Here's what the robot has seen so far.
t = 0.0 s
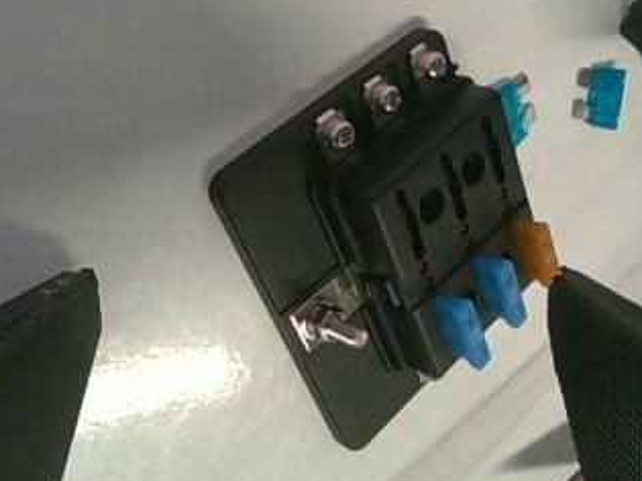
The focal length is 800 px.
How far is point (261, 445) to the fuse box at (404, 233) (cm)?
Approximately 5.9 cm
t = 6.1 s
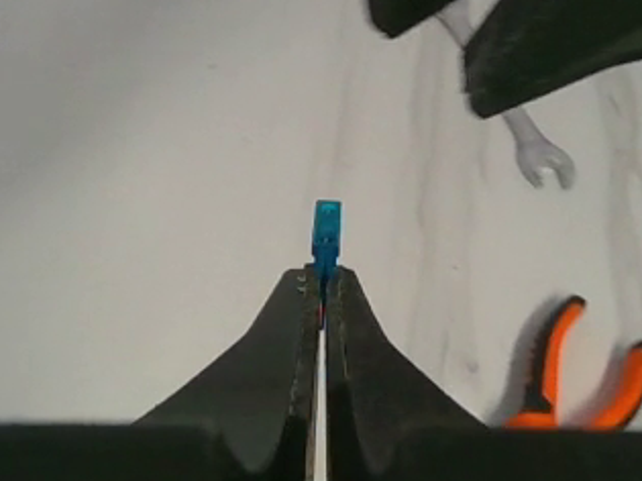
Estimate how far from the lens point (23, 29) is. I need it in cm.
Approximately 39.4 cm
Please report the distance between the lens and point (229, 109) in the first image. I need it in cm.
Approximately 15.7 cm
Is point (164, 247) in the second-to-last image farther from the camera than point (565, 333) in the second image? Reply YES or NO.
NO
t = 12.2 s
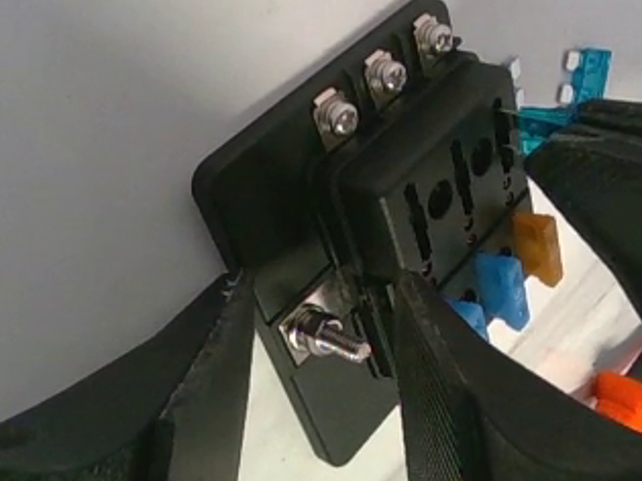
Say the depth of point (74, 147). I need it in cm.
Approximately 11.6 cm
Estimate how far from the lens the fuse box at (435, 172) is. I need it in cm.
Approximately 14.8 cm
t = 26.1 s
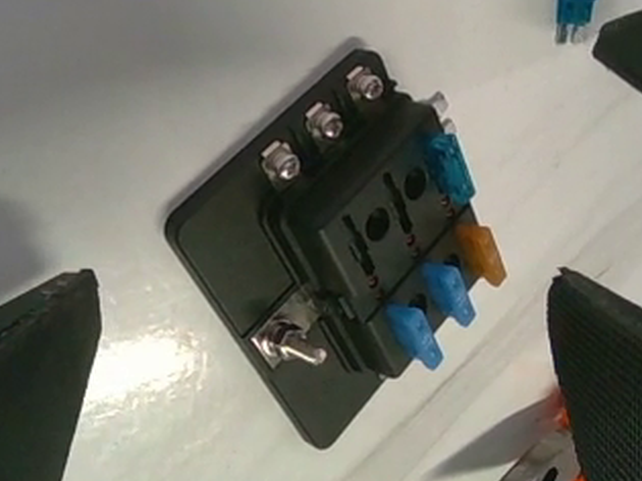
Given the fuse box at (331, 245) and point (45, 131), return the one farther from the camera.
The fuse box at (331, 245)
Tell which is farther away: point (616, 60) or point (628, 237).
Point (628, 237)
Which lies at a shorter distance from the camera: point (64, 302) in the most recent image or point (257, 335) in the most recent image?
Point (64, 302) in the most recent image
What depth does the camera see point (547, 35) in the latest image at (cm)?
Approximately 24.8 cm
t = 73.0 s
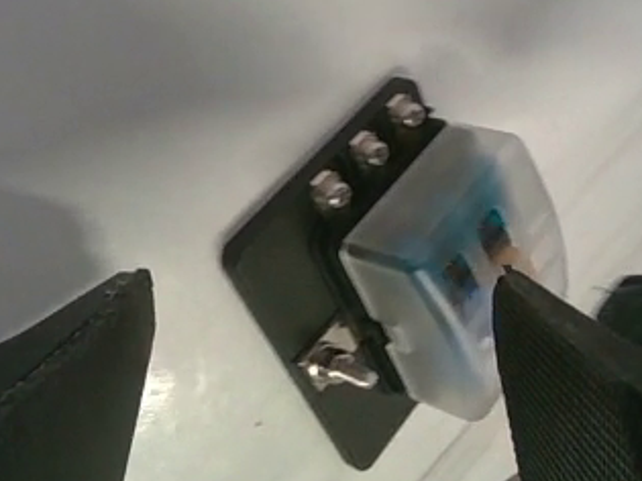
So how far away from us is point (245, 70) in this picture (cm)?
Approximately 16.3 cm
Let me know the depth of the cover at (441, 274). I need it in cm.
Approximately 17.9 cm
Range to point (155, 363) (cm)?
Approximately 16.5 cm
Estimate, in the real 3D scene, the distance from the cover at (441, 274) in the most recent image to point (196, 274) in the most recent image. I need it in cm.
Approximately 5.4 cm
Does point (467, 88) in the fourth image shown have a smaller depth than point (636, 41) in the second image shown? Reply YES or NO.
NO
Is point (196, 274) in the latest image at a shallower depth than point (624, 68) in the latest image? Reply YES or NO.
YES
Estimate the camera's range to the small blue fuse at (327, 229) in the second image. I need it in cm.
Approximately 14.9 cm
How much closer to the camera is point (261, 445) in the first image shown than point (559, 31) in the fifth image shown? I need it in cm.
5.9 cm
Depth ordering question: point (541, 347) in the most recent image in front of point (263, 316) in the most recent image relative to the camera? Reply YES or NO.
YES
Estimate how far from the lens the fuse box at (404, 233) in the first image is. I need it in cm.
Approximately 17.2 cm
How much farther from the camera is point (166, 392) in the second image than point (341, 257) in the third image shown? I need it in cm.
16.5 cm
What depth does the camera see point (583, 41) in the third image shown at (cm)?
Approximately 21.6 cm
